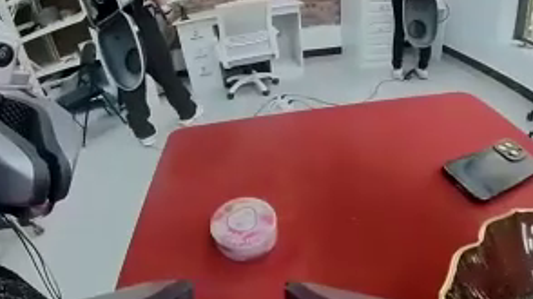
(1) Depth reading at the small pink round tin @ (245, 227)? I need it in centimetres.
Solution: 26.6 cm
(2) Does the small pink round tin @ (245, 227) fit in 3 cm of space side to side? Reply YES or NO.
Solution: NO
